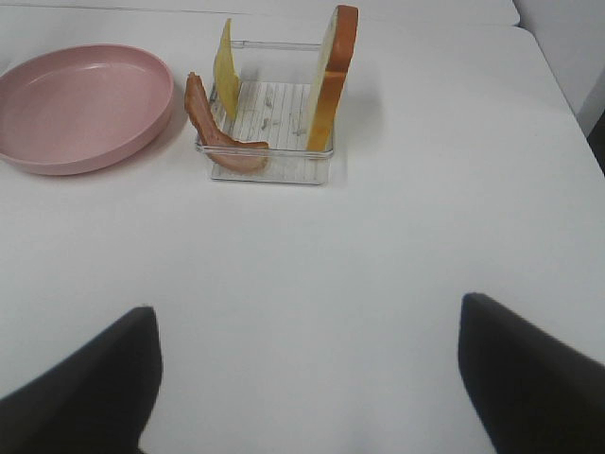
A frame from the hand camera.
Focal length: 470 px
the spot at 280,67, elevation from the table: 18 millimetres
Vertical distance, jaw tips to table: 241 millimetres
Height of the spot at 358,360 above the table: 0 millimetres
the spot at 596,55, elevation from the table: 65 millimetres
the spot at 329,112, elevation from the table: 66 millimetres
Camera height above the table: 354 millimetres
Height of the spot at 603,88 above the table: 41 millimetres
